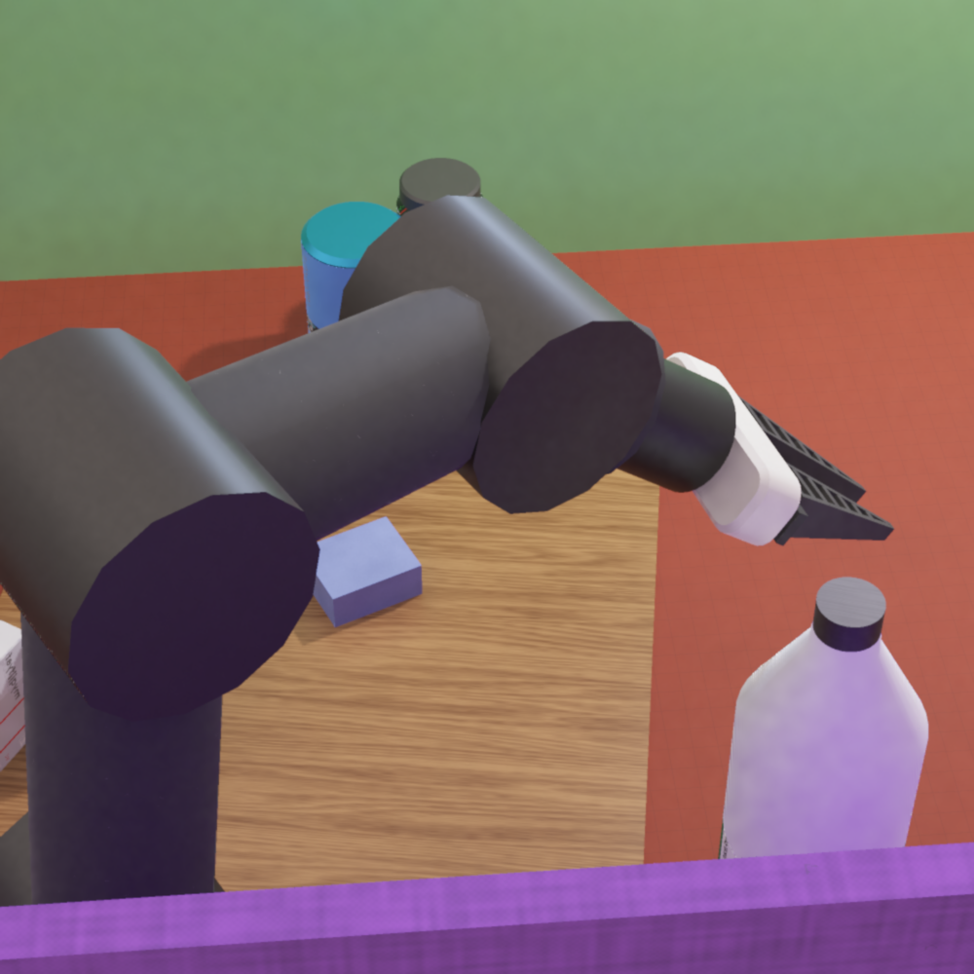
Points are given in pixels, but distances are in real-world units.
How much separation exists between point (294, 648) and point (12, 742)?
0.182m

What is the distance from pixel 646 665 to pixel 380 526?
194 mm

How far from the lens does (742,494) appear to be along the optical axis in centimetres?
101.7

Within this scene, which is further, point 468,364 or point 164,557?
point 468,364

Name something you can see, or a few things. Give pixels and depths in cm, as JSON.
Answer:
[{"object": "bottle", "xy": [826, 738], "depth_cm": 93.0}]

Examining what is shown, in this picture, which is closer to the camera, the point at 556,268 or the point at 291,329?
the point at 556,268

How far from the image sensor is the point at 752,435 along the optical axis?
1040 millimetres

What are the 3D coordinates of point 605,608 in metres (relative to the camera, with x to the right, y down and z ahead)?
(0.075, 0.077, 1.337)

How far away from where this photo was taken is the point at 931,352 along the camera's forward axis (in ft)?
4.989

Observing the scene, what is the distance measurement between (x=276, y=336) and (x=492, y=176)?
290 mm

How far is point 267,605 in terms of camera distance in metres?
0.790

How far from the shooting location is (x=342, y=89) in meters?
1.663

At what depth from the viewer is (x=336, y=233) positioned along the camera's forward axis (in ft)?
4.737

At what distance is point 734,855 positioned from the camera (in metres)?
1.007

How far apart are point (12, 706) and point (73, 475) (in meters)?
0.511

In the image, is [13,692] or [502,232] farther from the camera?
[13,692]

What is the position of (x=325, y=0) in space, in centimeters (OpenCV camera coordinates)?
(-12.3, -37.1, 160.8)

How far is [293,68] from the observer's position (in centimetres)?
164.7
